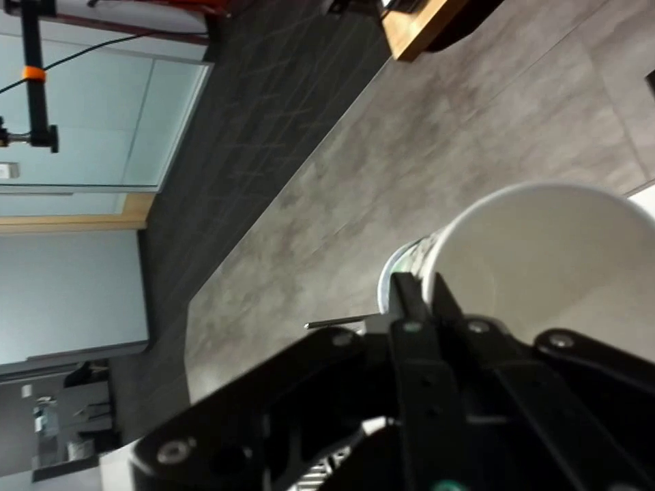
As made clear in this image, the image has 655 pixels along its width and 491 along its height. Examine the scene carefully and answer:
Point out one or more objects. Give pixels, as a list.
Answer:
- cup (572, 273)

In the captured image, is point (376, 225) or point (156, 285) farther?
point (156, 285)

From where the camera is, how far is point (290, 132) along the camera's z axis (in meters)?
2.61

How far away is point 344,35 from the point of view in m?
2.15

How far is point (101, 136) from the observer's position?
12.146 ft

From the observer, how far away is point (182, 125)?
3866mm

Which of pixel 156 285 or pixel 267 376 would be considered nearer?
pixel 267 376

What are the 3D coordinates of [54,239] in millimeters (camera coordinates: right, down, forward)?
(-2547, -60, 4640)

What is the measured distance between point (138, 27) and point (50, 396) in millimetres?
4015

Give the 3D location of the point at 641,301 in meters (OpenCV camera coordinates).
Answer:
(0.123, 0.022, 0.197)

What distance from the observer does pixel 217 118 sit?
3.45 metres

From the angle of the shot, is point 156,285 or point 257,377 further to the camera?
point 156,285

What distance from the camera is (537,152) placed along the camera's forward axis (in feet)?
4.70

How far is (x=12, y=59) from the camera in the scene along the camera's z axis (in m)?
2.88

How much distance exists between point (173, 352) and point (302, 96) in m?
2.96

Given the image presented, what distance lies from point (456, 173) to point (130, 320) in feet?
13.16

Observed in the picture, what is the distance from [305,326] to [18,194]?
2.85 meters

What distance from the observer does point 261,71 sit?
2.85m
